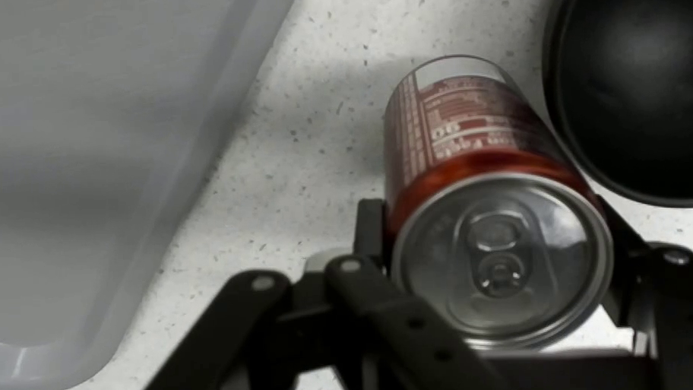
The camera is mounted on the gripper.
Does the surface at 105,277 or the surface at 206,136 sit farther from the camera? The surface at 105,277.
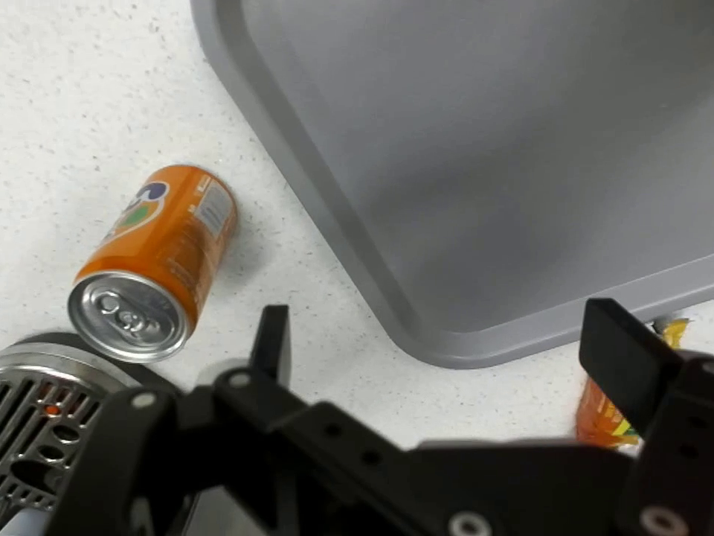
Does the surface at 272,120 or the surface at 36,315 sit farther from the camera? The surface at 36,315.
